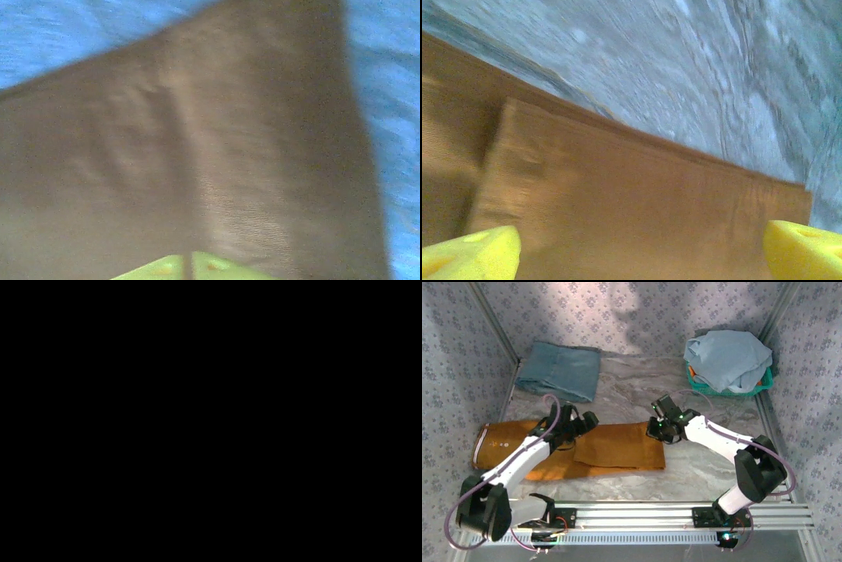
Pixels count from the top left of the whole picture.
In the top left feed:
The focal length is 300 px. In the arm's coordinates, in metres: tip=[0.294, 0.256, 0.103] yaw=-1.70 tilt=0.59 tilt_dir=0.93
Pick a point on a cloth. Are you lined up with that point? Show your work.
Cloth: pixel (169, 144)
Spot straight below the gripper: (262, 196)
Gap right in the image ≈ -0.054 m
Gap up in the image ≈ 0.025 m
Image right, in the arm's axes = (cos(yaw), sin(yaw)) = (cos(-1.70), sin(-1.70)) = (-0.129, -0.992)
Image up, in the arm's axes = (-sin(yaw), cos(yaw)) = (0.992, -0.129)
Move = gap right · image right + gap up · image up = -0.054 · (-0.129, -0.992) + 0.025 · (0.992, -0.129) = (0.032, 0.050) m
Target = tip + move = (0.294, 0.256) + (0.032, 0.050) = (0.326, 0.306) m
Length of the move = √(0.032² + 0.050²) = 0.059 m
Lined up (within 0.02 m)? 0.059 ≥ 0.02, so no
